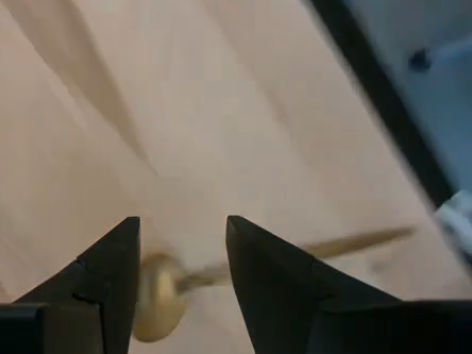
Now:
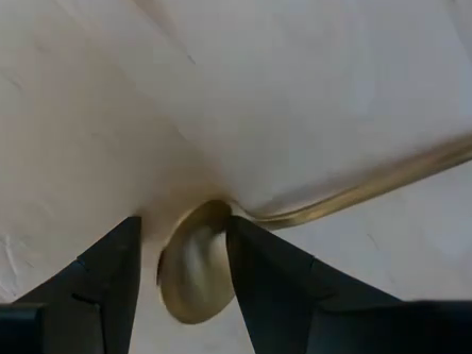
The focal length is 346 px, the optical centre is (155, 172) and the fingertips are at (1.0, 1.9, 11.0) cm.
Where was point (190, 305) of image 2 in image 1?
[143, 329]
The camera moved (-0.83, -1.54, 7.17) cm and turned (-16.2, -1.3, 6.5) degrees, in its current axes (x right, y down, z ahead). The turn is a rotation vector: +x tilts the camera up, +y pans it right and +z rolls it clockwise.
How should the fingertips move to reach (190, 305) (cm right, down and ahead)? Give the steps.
Same point in image 1: (143, 329)
Lens distortion: small
Without the rotation = (143, 329) rotated by (16.2, 1.3, -6.5) degrees = (163, 222)
Shift in y = 222 - 305 = -83 px
Pixels from centre = 222 - 172 = 50 px
Depth = (focal length * move down - pixels from centre * move ahead) / shift = (346 * (-1.54) - 50 * 7.17) / (-83) = (-532.84 - 358.5) / (-83) = -891.34 / (-83) = 10.7 cm
Right of the camera = (x - centre x) * depth / focal length = (190 - 155) * 10.7 / 346 = 1.1 cm
Down from the camera = (y - centre y) * depth / focal length = (305 - 172) * 10.7 / 346 = 4.1 cm
From the fingertips = (right, down, depth) - fingertips = (1.1, 4.1, 10.7) - (1.0, 1.9, 11.0) = (0.1, 2.2, -0.3) cm
Between the fingers? no
